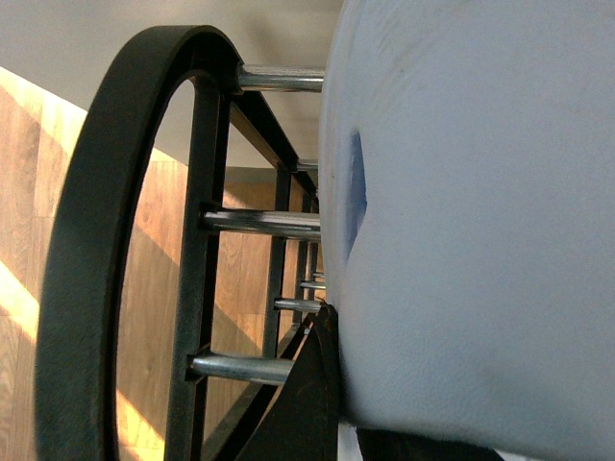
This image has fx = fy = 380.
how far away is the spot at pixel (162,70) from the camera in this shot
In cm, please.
About 9.2 centimetres

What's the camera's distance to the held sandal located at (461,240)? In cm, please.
About 5.9 centimetres

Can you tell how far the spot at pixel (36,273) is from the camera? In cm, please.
About 69.1 centimetres

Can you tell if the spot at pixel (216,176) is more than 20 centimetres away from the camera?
No

